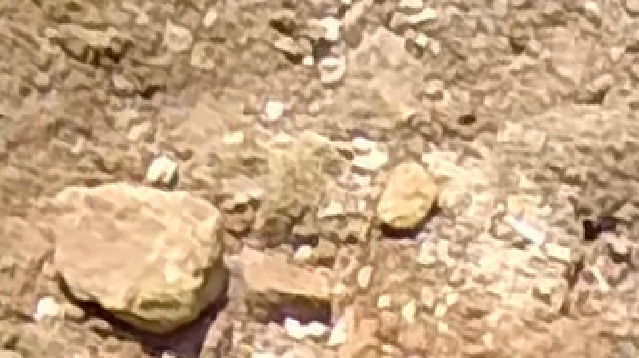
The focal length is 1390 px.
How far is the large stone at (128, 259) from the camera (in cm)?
84.3
